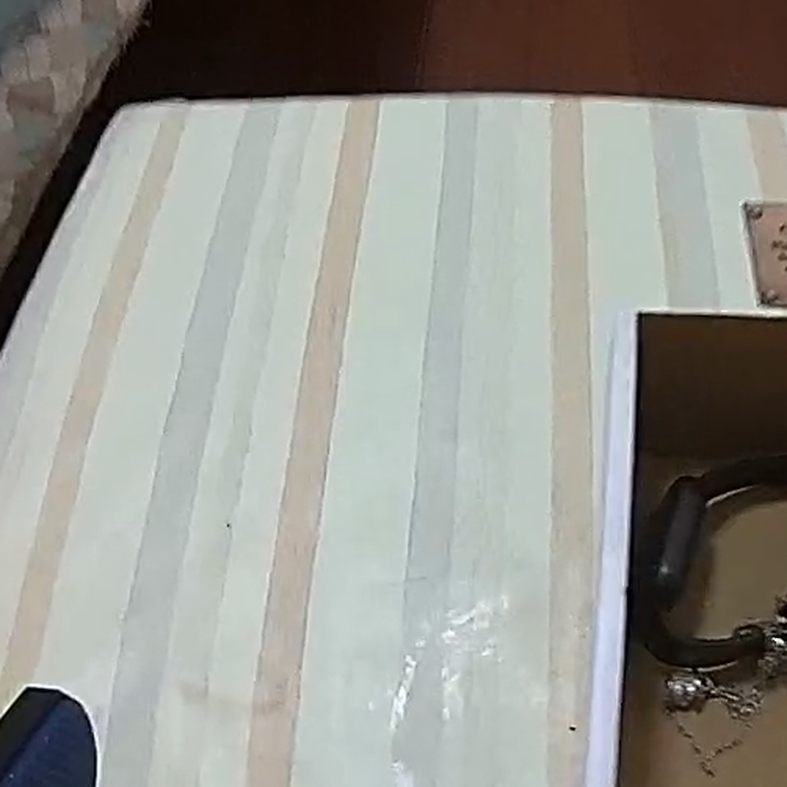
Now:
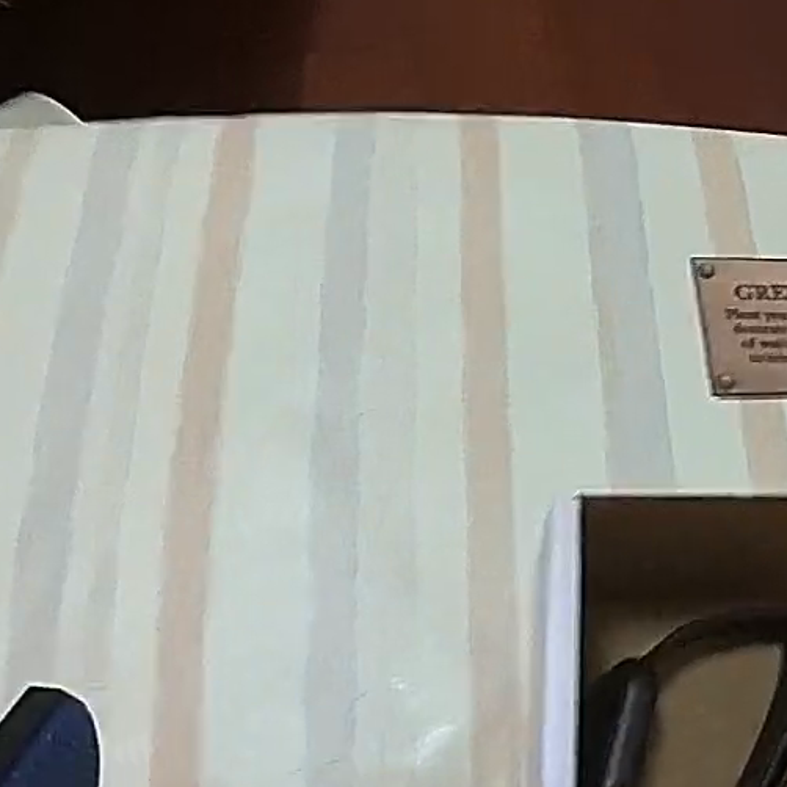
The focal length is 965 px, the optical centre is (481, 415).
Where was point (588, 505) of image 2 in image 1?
[644, 323]
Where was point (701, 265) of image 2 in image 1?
[751, 208]
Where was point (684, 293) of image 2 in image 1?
[736, 230]
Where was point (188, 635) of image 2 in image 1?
[310, 482]
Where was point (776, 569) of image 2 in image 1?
out of view
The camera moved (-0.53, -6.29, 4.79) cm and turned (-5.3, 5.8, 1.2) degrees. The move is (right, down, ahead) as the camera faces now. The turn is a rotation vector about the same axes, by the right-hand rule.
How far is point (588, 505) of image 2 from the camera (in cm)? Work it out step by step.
Same point in image 1: (644, 323)
Lens distortion: small
Corrected for the turn = (644, 323) rotated by (5.3, -5.8, -1.2) degrees = (543, 231)
Shift in y = 231 - 505 = -274 px
Pixels from centre = 231 - 415 = -184 px
Depth = (focal length × move down - pixels from centre × move ahead) / shift = (965 × (-6.29) - (-184) × 4.79) / (-274) = (-6069.85 - (-881.36)) / (-274) = -5188.49 / (-274) = 18.9 cm
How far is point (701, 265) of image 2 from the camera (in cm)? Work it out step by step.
Same point in image 1: (751, 208)
Lens distortion: too large to triangulate
Depth by eye ≈ 29.1 cm
